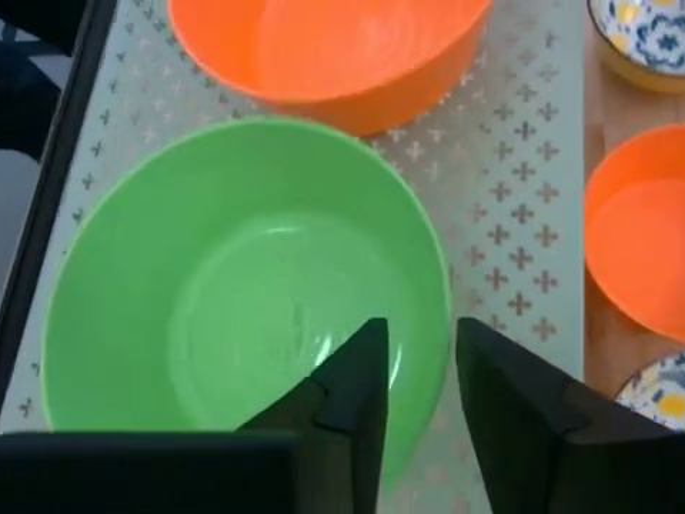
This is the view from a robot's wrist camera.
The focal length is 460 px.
**Point to a plain bright green round bowl, then give the depth in m.**
(x=244, y=291), 0.174 meters

**Where in the image do you see a plain orange-red round bowl, and how far from the camera (in m)?**
(x=331, y=52), 0.189 meters

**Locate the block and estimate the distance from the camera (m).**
I can't find the block in this picture.

